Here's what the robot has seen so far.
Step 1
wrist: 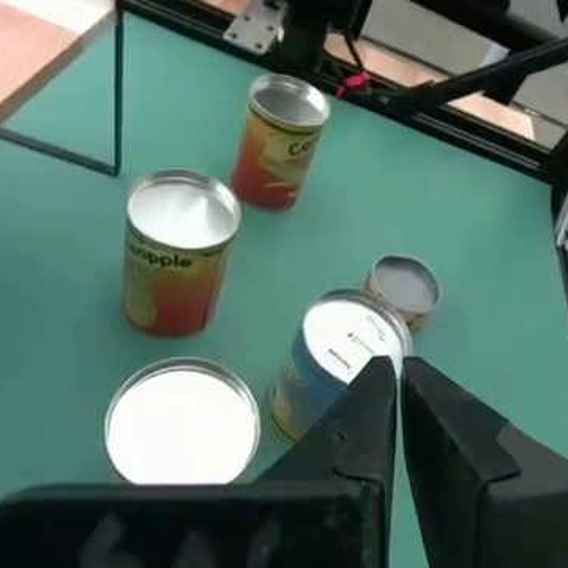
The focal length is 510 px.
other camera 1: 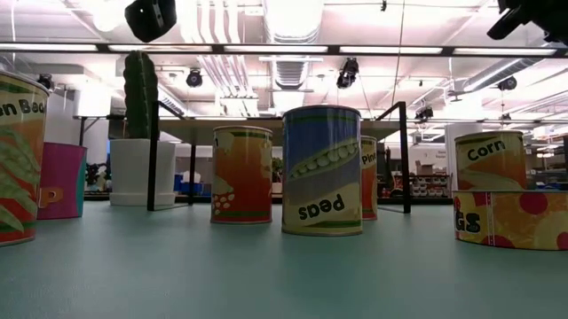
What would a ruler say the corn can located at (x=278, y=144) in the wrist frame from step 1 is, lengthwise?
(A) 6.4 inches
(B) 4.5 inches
B
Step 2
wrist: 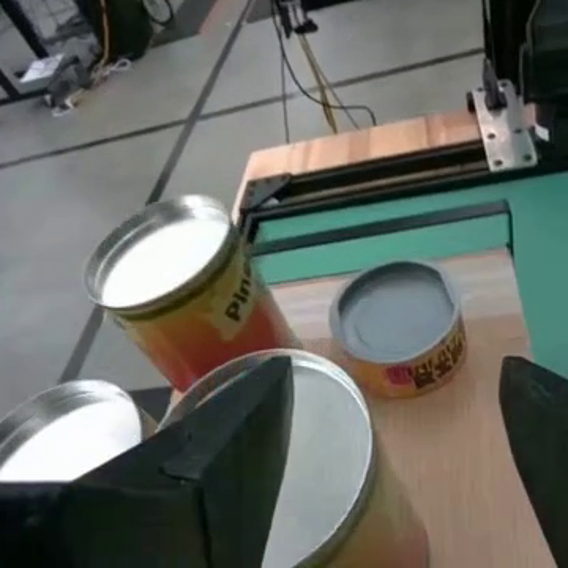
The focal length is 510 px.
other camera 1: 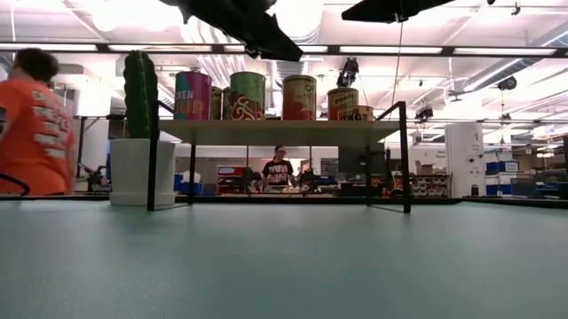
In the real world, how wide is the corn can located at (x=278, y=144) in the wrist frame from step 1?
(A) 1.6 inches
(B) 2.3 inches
B
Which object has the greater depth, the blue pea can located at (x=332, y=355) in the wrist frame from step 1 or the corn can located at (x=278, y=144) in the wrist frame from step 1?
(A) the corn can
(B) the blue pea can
A
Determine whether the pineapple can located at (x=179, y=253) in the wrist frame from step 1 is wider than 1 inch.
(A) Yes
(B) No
A
